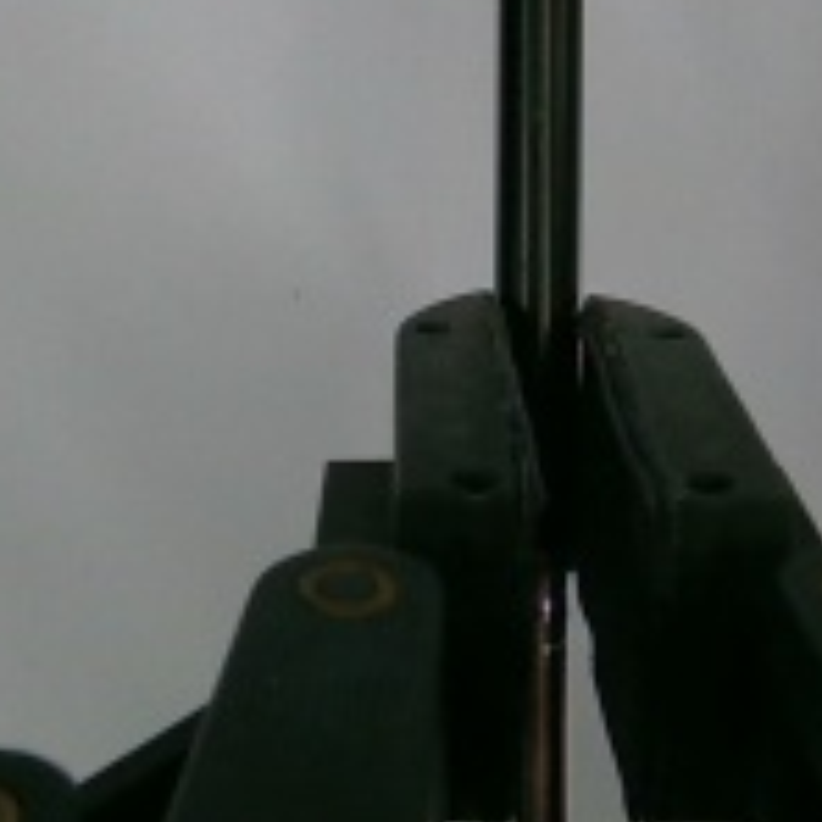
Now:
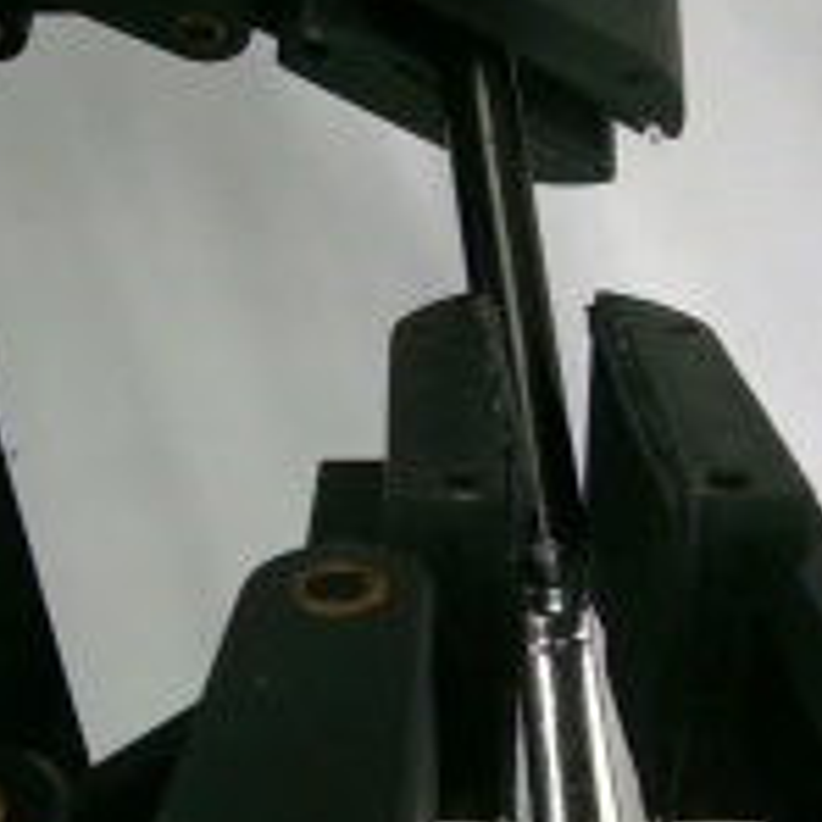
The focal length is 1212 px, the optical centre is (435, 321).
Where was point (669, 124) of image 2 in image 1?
moved
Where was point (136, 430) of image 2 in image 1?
out of view
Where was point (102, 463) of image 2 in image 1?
out of view
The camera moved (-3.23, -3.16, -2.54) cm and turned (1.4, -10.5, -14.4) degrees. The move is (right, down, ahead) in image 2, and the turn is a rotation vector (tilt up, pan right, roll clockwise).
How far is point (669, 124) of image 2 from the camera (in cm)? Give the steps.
In image 1: it moved, so can't triangulate
Depth by eye ≈ 12.6 cm
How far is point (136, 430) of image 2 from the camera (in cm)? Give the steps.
In image 1: out of view, so can't triangulate
Depth by eye ≈ 20.9 cm
